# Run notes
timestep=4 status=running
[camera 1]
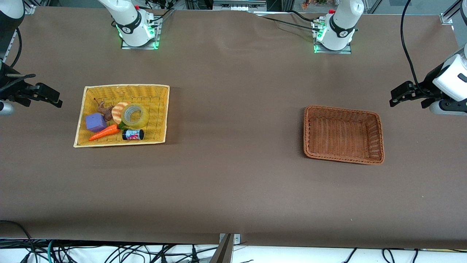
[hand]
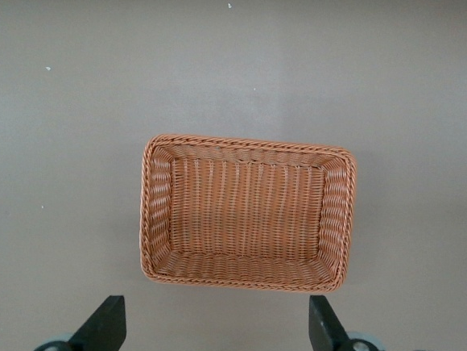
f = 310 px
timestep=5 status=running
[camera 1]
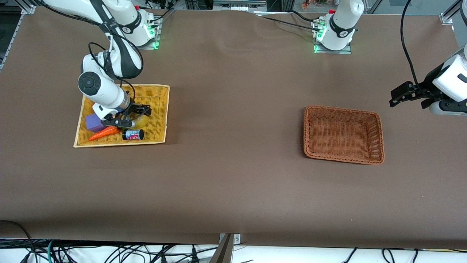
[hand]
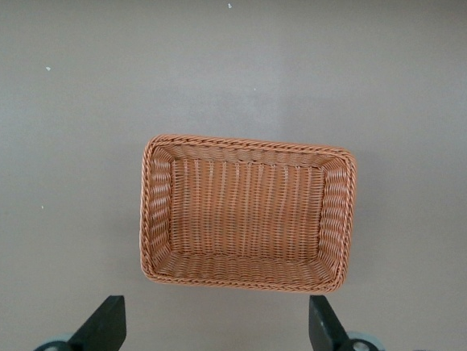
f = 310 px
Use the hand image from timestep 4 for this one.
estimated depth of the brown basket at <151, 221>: 51.1 centimetres
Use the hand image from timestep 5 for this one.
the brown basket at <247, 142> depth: 49.7 centimetres
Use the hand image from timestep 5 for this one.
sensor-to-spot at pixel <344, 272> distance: 50.8 centimetres
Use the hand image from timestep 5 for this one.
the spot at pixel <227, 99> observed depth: 55.0 centimetres
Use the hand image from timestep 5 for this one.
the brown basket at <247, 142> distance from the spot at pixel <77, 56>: 33.4 centimetres
